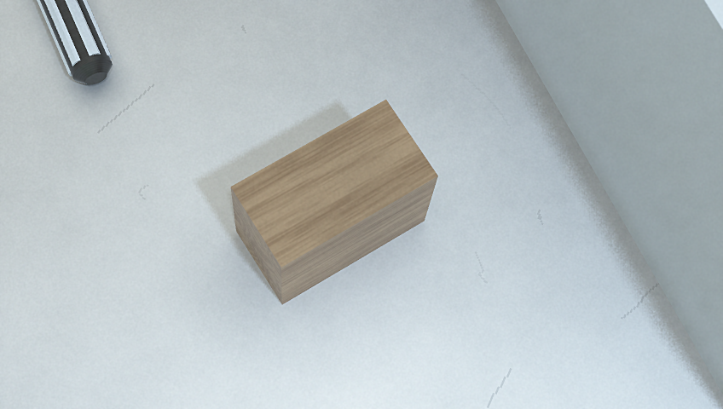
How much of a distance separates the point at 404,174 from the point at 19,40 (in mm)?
143

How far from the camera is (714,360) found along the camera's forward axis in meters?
0.404

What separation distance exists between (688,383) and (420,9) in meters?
0.150

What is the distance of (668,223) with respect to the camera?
1.289ft

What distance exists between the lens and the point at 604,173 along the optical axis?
0.423 meters

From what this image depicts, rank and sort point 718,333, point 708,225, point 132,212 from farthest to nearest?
point 132,212 > point 718,333 > point 708,225

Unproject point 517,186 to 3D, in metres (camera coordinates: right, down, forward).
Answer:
(0.050, -0.006, 0.428)

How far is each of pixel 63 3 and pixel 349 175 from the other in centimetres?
11.6

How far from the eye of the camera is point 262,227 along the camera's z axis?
37.5 cm

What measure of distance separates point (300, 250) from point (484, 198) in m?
0.078

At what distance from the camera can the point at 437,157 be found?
1.409ft

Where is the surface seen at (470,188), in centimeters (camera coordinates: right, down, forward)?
(3.5, -0.5, 42.7)

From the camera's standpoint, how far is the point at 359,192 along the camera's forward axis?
0.380 meters

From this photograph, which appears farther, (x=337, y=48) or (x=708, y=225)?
(x=337, y=48)

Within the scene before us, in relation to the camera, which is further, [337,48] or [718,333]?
[337,48]

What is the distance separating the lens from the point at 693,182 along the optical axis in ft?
1.197

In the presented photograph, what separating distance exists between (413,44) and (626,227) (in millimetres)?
92

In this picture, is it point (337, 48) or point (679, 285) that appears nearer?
point (679, 285)

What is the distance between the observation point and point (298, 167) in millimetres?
381

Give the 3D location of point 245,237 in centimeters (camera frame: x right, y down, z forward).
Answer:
(-3.6, 1.0, 40.7)

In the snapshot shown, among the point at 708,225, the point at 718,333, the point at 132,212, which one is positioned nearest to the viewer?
the point at 708,225

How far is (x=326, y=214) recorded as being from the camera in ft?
1.238
